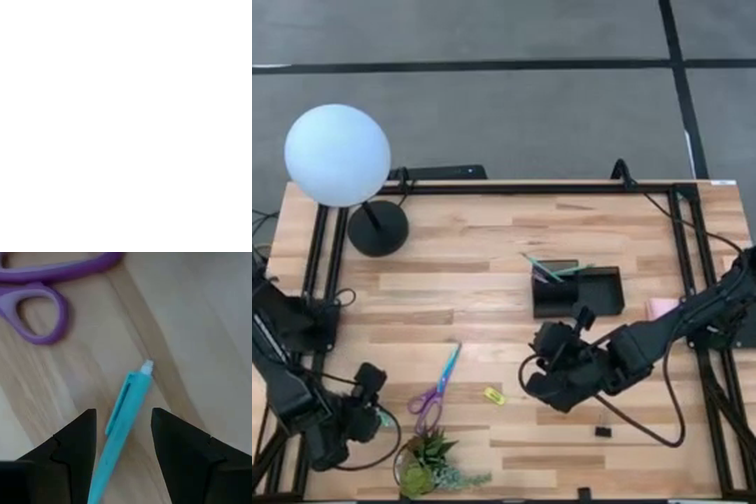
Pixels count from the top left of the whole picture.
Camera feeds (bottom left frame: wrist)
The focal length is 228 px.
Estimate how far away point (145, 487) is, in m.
0.126
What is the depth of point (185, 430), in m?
0.080
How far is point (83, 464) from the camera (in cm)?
7.3
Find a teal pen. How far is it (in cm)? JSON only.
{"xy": [121, 416], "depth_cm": 12.6}
